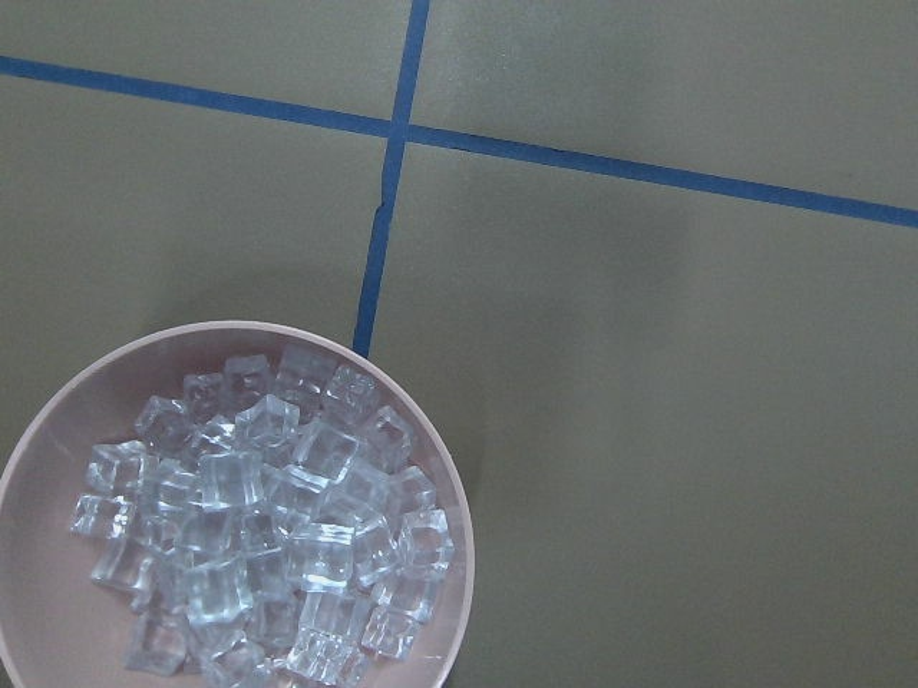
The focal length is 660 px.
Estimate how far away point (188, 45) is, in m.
0.381
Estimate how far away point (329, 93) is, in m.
0.382
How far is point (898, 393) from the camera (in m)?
0.385
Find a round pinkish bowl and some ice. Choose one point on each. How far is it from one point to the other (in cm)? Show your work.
Round pinkish bowl: at (65, 627), depth: about 30.6 cm
Ice: at (101, 516), depth: about 32.1 cm
Offset in the image plane: about 4.8 cm
Depth offset = 32.1 - 30.6 = 1.5 cm
Distance = sqrt(offset in the image plane^2 + depth offset^2) = sqrt(4.8^2 + 1.5^2) = 5.0 cm
